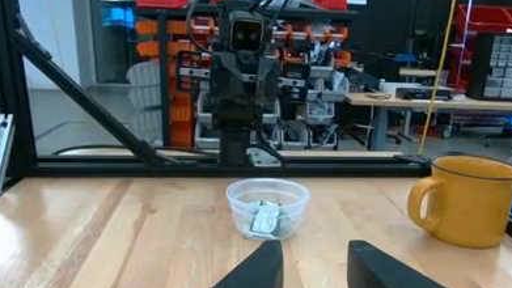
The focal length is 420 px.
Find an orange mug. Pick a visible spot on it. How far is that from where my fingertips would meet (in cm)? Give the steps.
Where the fingertips would meet: at (312, 255), depth ≈ 10.9 cm
Orange mug: at (469, 187), depth ≈ 50.0 cm
Forward = object depth − fingertip depth = 50.0 − 10.9 = 39.1 cm
Right of the fingertips ≈ 22.4 cm
Down from the fingertips ≈ -1.4 cm
Distance = √(forward² + right² + down²) = √(39.1² + 22.4² + (-1.4)²) = 45.1 cm
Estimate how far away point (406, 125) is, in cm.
433.3
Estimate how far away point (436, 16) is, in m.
4.190
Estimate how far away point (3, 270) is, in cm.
43.7
